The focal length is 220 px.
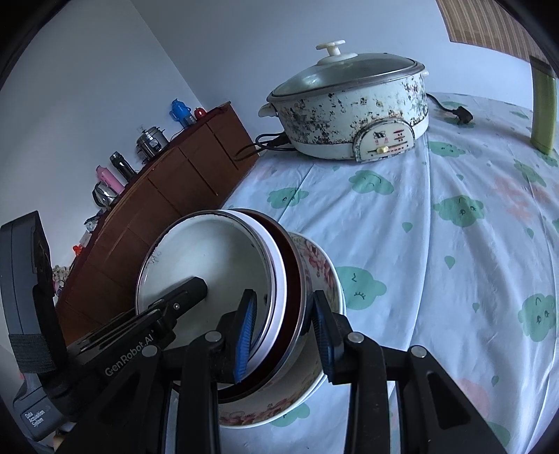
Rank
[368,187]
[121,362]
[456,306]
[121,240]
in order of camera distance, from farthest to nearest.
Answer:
[121,240] > [368,187] > [456,306] > [121,362]

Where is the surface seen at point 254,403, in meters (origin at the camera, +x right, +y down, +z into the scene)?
(-0.018, 0.107, 0.110)

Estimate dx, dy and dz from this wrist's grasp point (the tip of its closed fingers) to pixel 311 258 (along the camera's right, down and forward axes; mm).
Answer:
(21, -23, 33)

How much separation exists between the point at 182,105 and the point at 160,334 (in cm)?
250.3

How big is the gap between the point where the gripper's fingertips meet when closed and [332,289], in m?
0.033

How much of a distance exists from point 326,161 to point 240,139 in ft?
7.145

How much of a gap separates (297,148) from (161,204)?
5.364 ft

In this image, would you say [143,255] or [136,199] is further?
[143,255]

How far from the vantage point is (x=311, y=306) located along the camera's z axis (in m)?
0.110

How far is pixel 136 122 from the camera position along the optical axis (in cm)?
153.2

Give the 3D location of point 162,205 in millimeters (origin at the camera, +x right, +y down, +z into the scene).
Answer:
(-1009, -297, 1613)

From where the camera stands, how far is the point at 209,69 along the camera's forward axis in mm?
1621

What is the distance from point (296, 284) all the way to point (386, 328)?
0.100m

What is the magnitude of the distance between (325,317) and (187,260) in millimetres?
111

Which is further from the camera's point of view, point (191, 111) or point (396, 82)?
point (191, 111)

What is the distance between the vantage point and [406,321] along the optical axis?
0.143m

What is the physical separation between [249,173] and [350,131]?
0.219 meters

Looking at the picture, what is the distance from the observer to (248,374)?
0.090 m

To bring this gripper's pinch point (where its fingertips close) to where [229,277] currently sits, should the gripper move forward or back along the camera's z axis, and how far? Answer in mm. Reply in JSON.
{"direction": "forward", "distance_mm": 22}

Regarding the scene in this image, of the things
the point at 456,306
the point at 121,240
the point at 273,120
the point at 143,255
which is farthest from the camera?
the point at 273,120

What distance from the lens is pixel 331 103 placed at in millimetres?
224

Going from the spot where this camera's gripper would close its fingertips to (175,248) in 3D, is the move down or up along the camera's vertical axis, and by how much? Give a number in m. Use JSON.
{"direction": "up", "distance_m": 0.031}

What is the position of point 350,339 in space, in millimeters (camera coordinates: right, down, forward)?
(27, 39, 75)

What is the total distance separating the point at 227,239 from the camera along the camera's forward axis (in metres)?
0.146

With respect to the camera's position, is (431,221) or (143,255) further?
(143,255)

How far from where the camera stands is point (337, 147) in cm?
27.6

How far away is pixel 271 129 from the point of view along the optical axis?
2.073m
